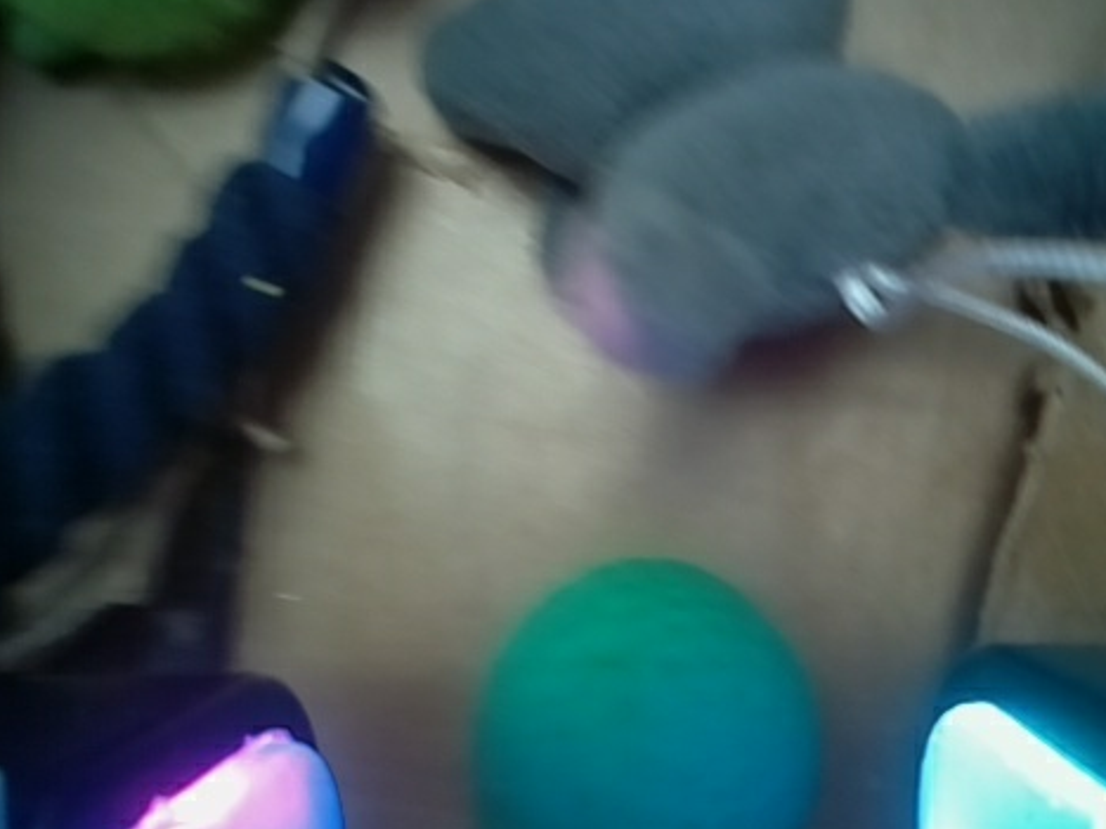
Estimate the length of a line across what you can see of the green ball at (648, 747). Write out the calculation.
Physical span ≈ 3.7 cm
Endpoints: (495, 671), (804, 825)
Span in the image = √((804 - 495)² + (825 - 671)²) = 345 px
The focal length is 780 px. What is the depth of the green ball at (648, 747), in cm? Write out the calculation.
Depth = focal length · physical span / span in the image = 780 · 3.7 / 345 = 8.4 cm
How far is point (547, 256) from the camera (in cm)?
10.6
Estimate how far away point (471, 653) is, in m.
0.112
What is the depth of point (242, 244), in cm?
8.9
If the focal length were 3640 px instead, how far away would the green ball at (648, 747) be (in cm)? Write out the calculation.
Depth = focal length · physical span / span in the image = 3640 · 3.7 / 345 = 39.0 cm
